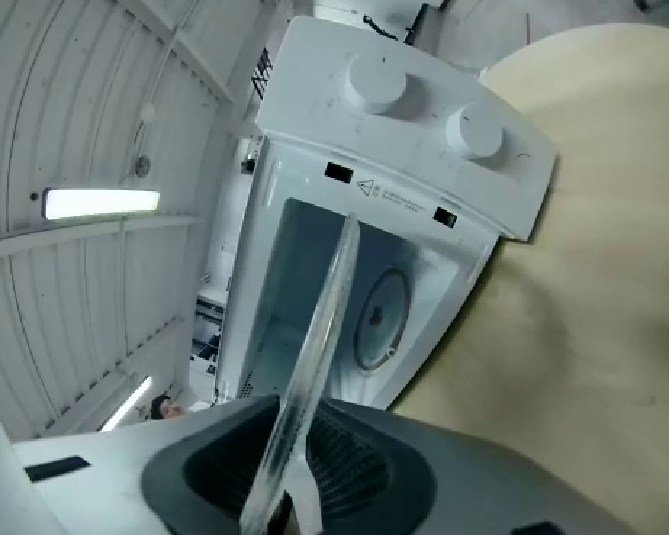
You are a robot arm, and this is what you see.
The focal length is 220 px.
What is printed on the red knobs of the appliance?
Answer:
The knobs are white, not red.
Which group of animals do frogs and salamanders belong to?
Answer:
Frogs and salamanders are amphibians.
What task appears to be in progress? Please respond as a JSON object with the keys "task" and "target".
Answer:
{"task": "moving a held thin, translucent object into or out of an appliance", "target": "white microwave"}
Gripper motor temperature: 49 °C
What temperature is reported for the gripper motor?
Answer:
49 °C
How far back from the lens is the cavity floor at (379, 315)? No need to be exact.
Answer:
about 0.37 m
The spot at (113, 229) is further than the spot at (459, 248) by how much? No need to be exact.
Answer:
about 1.19 m
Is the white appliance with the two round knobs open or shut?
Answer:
Open
